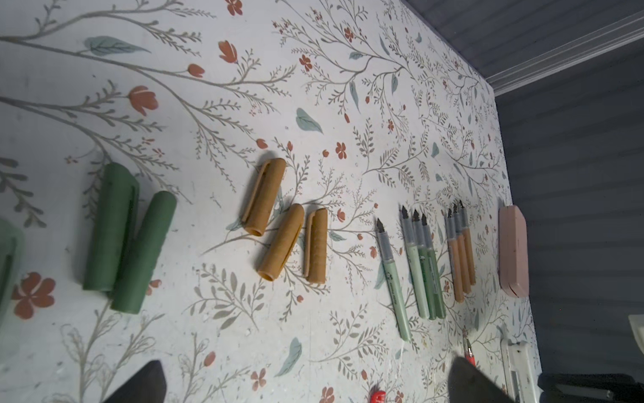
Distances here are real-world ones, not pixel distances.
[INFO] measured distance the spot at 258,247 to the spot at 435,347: 268 mm
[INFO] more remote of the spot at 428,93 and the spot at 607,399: the spot at 428,93
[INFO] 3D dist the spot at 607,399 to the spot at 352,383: 255 mm
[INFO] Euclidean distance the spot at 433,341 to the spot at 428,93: 327 mm
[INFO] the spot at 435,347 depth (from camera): 345 mm
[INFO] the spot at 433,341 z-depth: 344 mm
